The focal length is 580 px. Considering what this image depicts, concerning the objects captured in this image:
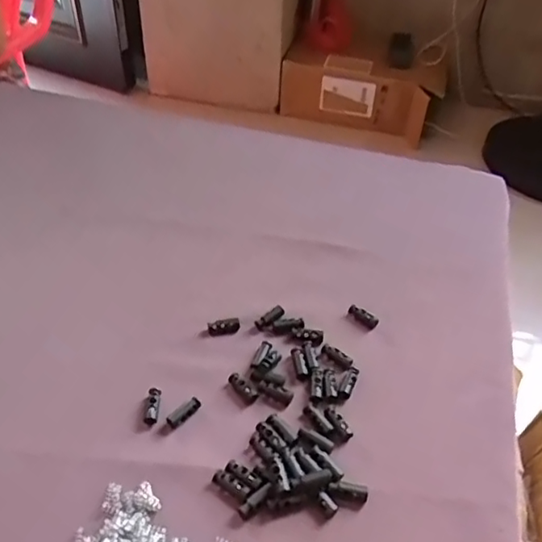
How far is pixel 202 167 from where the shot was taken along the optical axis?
1.866 feet

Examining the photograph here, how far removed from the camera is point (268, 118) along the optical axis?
2.041 metres

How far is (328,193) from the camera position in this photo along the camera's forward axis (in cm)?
73.9

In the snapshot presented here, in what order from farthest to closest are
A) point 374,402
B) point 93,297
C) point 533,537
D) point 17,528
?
point 533,537
point 93,297
point 374,402
point 17,528

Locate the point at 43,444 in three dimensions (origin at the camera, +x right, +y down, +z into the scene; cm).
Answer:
(-14.7, 11.2, 37.4)

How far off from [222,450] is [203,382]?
5.6cm

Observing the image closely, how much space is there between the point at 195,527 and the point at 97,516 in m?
0.058

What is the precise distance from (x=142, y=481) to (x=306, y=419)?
4.43 inches

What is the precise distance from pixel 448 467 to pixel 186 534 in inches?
6.50

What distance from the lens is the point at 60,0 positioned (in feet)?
6.649

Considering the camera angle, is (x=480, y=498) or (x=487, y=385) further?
(x=487, y=385)

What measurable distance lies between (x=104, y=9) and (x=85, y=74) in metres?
0.297

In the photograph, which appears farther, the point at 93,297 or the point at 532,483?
the point at 532,483

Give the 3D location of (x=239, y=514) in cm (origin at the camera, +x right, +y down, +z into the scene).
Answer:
(-1.9, 14.2, 33.8)

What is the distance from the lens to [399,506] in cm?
34.9

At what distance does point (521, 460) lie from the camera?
0.818m

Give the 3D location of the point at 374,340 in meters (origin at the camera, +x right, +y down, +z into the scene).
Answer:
(0.080, 0.054, 0.444)

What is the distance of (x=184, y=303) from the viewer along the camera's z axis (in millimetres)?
484

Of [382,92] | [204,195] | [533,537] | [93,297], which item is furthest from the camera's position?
[382,92]

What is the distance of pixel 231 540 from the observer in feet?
1.075

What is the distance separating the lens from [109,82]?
2015 mm

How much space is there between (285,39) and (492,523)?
1750 mm

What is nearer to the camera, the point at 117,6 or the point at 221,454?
the point at 221,454
